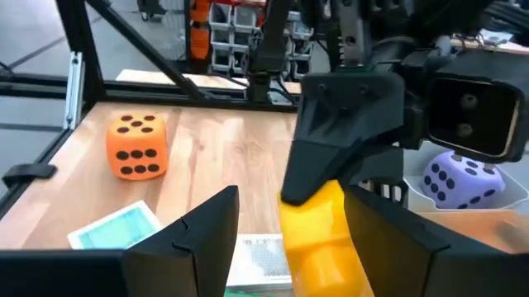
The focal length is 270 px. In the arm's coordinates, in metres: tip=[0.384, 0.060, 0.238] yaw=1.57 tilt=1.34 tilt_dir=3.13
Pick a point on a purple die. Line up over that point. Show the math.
Purple die: pixel (464, 186)
Going straight down, the gripper lands at: (285, 224)
Gap right in the picture ≈ 0.309 m
Gap up in the picture ≈ 0.229 m
Picture right, in the arm's axes = (cos(yaw), sin(yaw)) = (cos(1.57), sin(1.57)) = (0.001, 1.000)
Picture up, in the arm's axes = (-sin(yaw), cos(yaw)) = (-1.000, 0.001)
Move = gap right × picture right + gap up × picture up = 0.309 × (0.001, 1.000) + 0.229 × (-1.000, 0.001) = (-0.229, 0.309) m
New position = tip + move = (0.384, 0.060) + (-0.229, 0.309) = (0.155, 0.369) m
Distance to move = √((-0.229)² + 0.309²) = 0.385 m
Already lined up (within 0.02 m)? 0.385 ≥ 0.02, so no
